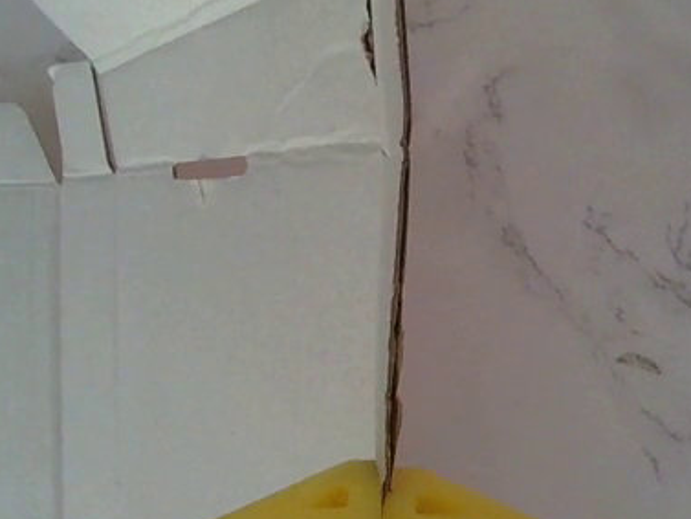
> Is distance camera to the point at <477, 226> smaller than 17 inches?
Yep.
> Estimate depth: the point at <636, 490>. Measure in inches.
About 9.3 inches.
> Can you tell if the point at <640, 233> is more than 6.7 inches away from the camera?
Yep.
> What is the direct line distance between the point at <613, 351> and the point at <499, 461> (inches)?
About 2.1 inches.
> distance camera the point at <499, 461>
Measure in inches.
About 9.4 inches.
